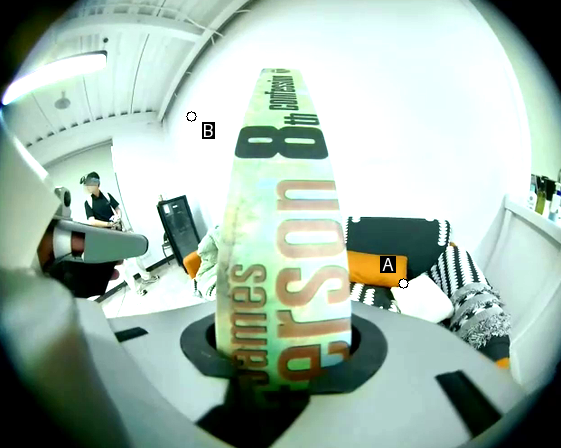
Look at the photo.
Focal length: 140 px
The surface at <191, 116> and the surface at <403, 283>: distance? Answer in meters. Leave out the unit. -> 2.54
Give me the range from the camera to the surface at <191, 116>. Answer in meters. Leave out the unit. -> 1.33
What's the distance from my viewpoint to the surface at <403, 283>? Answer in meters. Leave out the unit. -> 0.45
